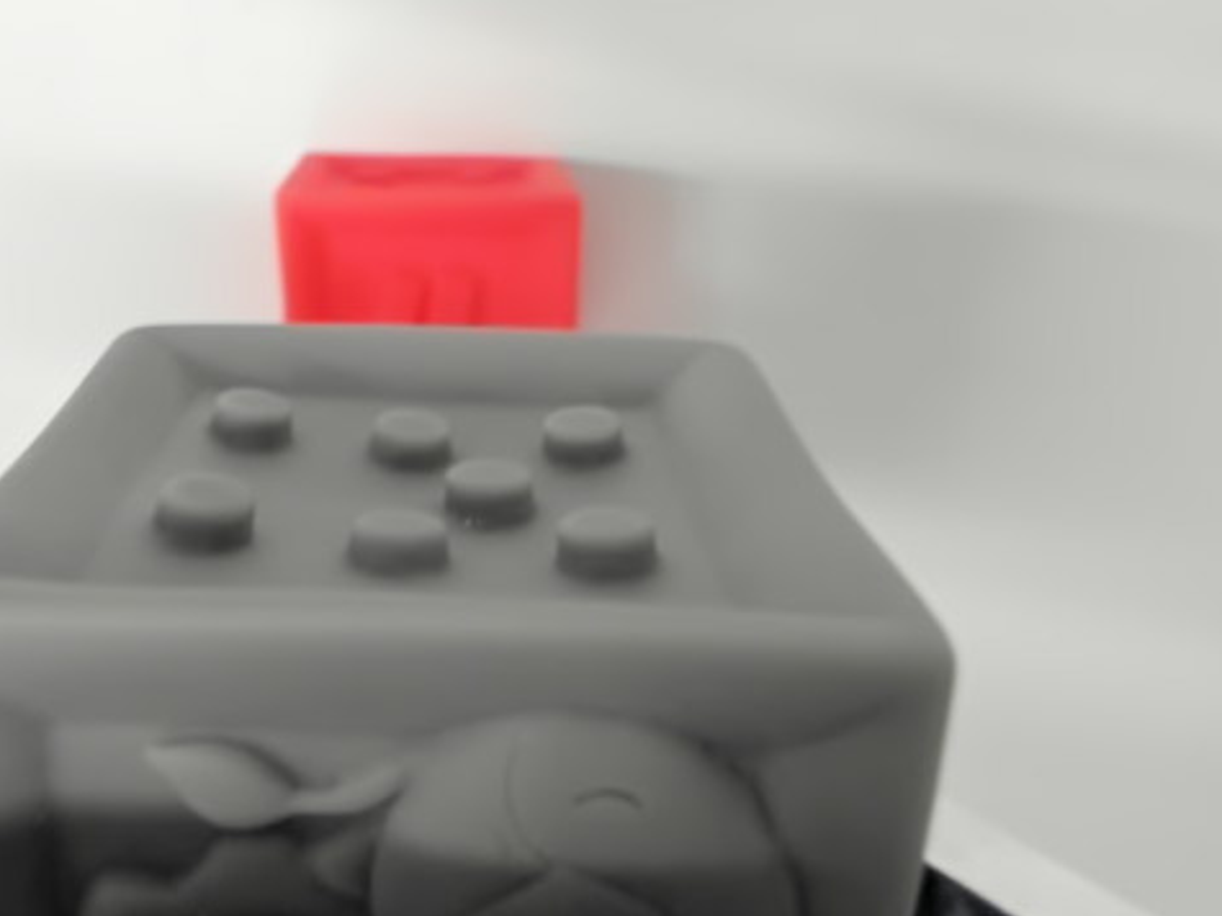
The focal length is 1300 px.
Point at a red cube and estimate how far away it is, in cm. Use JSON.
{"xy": [392, 238], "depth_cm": 23.7}
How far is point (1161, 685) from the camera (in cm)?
31.8
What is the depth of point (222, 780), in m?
0.072
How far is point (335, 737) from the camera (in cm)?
7.1
